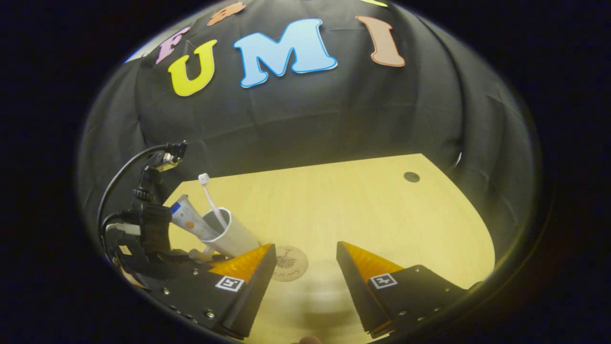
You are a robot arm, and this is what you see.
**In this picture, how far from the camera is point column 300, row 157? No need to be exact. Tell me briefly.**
Roughly 595 mm from the viewpoint.

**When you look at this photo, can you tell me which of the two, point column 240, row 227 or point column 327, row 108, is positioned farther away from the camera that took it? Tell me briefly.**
That would be point column 327, row 108.

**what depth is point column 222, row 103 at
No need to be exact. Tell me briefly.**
That's 481 mm.

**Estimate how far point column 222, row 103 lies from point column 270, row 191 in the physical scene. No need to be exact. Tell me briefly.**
approx 441 mm

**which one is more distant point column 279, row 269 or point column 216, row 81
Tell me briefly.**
Point column 216, row 81 is further away.

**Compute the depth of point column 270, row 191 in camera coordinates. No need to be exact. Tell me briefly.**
About 461 mm.

